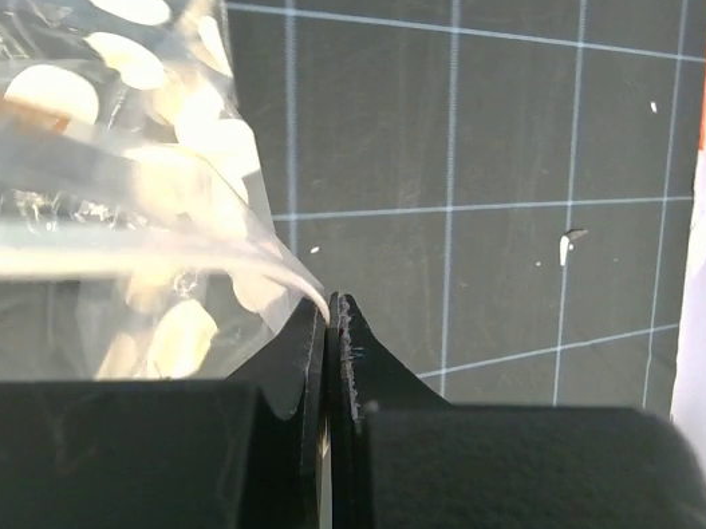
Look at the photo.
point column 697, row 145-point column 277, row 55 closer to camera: point column 277, row 55
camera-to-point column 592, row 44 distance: 0.36 metres
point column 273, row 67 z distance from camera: 0.27 metres
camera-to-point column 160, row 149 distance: 0.27 metres
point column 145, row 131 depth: 0.26 metres
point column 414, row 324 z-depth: 0.34 metres
